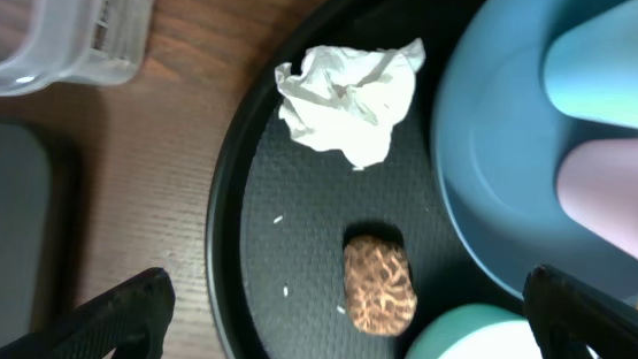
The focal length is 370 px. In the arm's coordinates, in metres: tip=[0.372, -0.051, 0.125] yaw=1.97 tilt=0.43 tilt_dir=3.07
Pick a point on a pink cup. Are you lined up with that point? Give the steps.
Pink cup: pixel (637, 182)
Spot straight below the gripper: (303, 193)
Offset right in the picture: about 0.161 m
Offset up in the picture: about 0.014 m
Picture right, in the arm's axes = (cos(yaw), sin(yaw)) = (cos(1.97), sin(1.97)) = (-0.389, 0.921)
Picture up, in the arm's axes = (-sin(yaw), cos(yaw)) = (-0.921, -0.389)
Move = offset right * picture right + offset up * picture up = 0.161 * (-0.389, 0.921) + 0.014 * (-0.921, -0.389) = (-0.076, 0.143) m
New position = tip + move = (0.372, -0.051) + (-0.076, 0.143) = (0.296, 0.092) m
Length of the move = sqrt((-0.076)^2 + 0.143^2) = 0.162 m
Lined up (within 0.02 m)? 0.162 >= 0.02, so no
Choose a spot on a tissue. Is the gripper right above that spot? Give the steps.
Tissue: pixel (348, 96)
Spot straight below the gripper: (303, 193)
Offset right in the picture: about 0.021 m
Offset up in the picture: about 0.056 m
Picture right, in the arm's axes = (cos(yaw), sin(yaw)) = (cos(1.97), sin(1.97)) = (-0.389, 0.921)
Picture up, in the arm's axes = (-sin(yaw), cos(yaw)) = (-0.921, -0.389)
Move = offset right * picture right + offset up * picture up = 0.021 * (-0.389, 0.921) + 0.056 * (-0.921, -0.389) = (-0.060, -0.002) m
New position = tip + move = (0.372, -0.051) + (-0.060, -0.002) = (0.312, -0.053) m
Length of the move = sqrt((-0.060)^2 + (-0.002)^2) = 0.060 m
Lined up (within 0.02 m)? 0.060 >= 0.02, so no
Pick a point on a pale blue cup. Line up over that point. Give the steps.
Pale blue cup: pixel (629, 66)
Spot straight below the gripper: (303, 193)
Offset right in the picture: about 0.142 m
Offset up in the picture: about 0.069 m
Picture right, in the arm's axes = (cos(yaw), sin(yaw)) = (cos(1.97), sin(1.97)) = (-0.389, 0.921)
Picture up, in the arm's axes = (-sin(yaw), cos(yaw)) = (-0.921, -0.389)
Move = offset right * picture right + offset up * picture up = 0.142 * (-0.389, 0.921) + 0.069 * (-0.921, -0.389) = (-0.119, 0.104) m
New position = tip + move = (0.372, -0.051) + (-0.119, 0.104) = (0.253, 0.053) m
Length of the move = sqrt((-0.119)^2 + 0.104^2) = 0.158 m
Lined up to begin with (within 0.02 m)? 0.158 >= 0.02, so no
